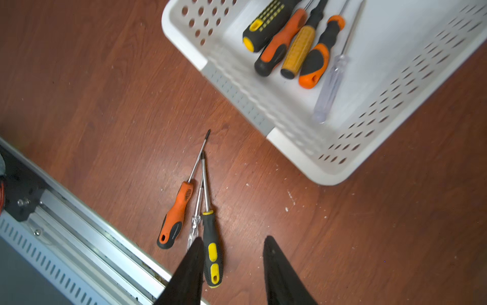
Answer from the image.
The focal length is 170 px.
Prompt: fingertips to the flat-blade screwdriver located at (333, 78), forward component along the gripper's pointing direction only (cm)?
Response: Roughly 16.0 centimeters ahead of the tips.

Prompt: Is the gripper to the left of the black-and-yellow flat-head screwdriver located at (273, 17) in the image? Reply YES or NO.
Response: YES.

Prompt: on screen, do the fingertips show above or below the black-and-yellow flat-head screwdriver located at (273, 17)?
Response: In the picture, the fingertips are below the black-and-yellow flat-head screwdriver located at (273, 17).

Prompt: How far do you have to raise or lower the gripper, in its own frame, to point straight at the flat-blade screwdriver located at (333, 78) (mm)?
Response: The gripper's vertical error to the flat-blade screwdriver located at (333, 78), expressed in its own frame, is 65 millimeters up.

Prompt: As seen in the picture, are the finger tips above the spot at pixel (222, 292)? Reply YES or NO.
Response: YES.

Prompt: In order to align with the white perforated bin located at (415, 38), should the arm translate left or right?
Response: I'd say right.

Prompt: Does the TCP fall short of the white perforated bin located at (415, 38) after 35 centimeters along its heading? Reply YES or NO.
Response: NO.

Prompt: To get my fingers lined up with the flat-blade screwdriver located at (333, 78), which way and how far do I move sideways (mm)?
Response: Roughly 124 millimeters to the right.

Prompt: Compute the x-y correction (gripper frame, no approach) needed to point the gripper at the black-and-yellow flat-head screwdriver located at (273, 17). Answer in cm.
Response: Move the gripper 4.8 centimeters to the right and 12.6 centimeters up.

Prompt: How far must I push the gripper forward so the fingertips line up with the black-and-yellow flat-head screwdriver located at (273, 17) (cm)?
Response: Looks like 18.1 centimeters.

